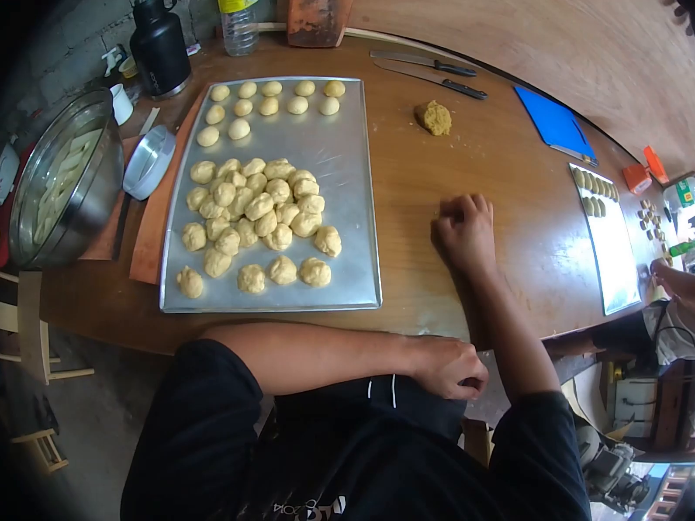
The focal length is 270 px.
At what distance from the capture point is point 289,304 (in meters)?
0.35

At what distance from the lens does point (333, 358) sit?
0.29 metres

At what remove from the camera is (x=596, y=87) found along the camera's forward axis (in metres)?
0.46

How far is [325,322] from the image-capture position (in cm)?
37.1

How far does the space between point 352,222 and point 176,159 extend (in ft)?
1.10

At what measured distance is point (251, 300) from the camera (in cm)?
34.2

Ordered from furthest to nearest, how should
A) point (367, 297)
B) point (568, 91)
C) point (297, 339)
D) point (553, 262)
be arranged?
point (568, 91)
point (553, 262)
point (367, 297)
point (297, 339)

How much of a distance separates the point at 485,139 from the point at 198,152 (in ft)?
1.95

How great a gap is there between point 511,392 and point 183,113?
792 millimetres

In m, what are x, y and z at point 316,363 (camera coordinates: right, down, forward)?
(-0.037, 0.115, 0.287)

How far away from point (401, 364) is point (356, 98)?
0.47 metres

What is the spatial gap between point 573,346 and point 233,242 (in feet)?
4.53

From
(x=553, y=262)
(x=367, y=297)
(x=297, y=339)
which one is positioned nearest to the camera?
(x=297, y=339)

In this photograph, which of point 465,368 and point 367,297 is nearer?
point 465,368

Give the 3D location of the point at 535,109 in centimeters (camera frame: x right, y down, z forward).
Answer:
(56.9, -48.5, 59.0)

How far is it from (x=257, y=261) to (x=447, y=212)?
31.4cm

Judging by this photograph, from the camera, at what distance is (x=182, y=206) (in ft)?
1.18

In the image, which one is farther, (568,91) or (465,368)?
(568,91)

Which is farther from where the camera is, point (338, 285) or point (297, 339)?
point (338, 285)

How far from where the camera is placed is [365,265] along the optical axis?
37.5cm

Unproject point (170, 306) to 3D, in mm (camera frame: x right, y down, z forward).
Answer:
(-256, 63, 321)

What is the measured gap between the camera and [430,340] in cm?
34.4

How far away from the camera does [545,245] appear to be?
0.47m
